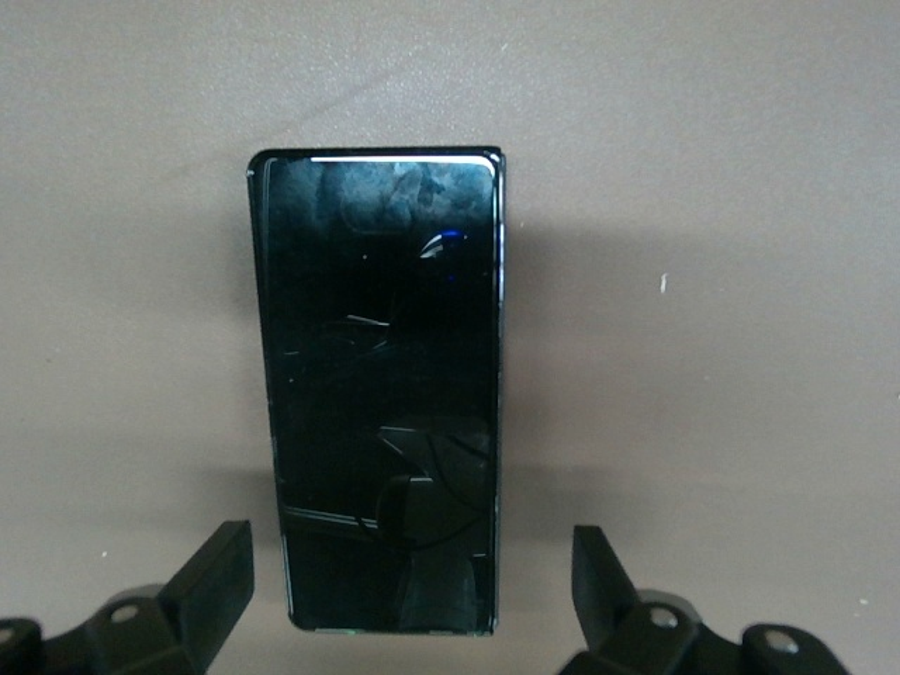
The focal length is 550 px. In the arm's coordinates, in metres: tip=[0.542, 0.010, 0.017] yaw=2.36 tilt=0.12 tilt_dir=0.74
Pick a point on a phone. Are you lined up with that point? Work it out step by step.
Phone: pixel (380, 242)
Spot straight below the gripper: (419, 520)
Offset right in the image: about -0.009 m
Offset up in the image: about 0.087 m
Image right, in the arm's axes = (cos(yaw), sin(yaw)) = (cos(2.36), sin(2.36)) = (-0.710, 0.704)
Image up, in the arm's axes = (-sin(yaw), cos(yaw)) = (-0.704, -0.710)
Move = offset right * image right + offset up * image up = -0.009 * (-0.710, 0.704) + 0.087 * (-0.704, -0.710) = (-0.055, -0.068) m
Target = tip + move = (0.542, 0.010) + (-0.055, -0.068) = (0.487, -0.058) m
Distance to move = sqrt((-0.055)^2 + (-0.068)^2) = 0.087 m
Lined up (within 0.02 m)? 0.087 >= 0.02, so no
